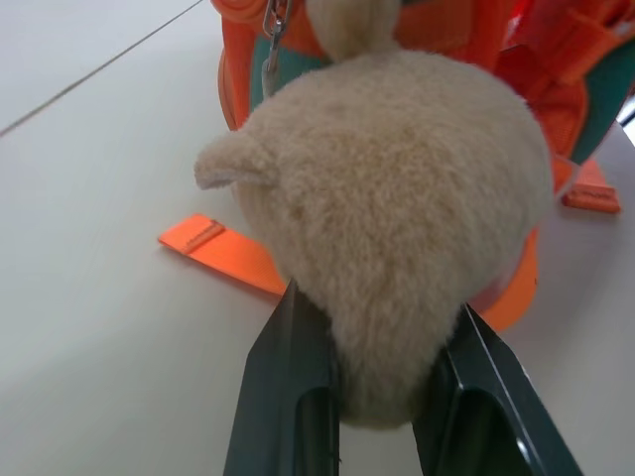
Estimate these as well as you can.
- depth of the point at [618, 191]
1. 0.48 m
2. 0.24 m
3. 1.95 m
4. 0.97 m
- 2. 0.24 m
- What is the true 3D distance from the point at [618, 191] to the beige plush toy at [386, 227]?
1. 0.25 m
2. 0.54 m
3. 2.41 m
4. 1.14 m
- 1. 0.25 m
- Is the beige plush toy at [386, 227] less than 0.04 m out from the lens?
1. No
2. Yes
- 1. No
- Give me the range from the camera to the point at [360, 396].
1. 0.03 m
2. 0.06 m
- 2. 0.06 m
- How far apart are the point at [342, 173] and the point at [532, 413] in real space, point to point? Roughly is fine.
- 0.05 m
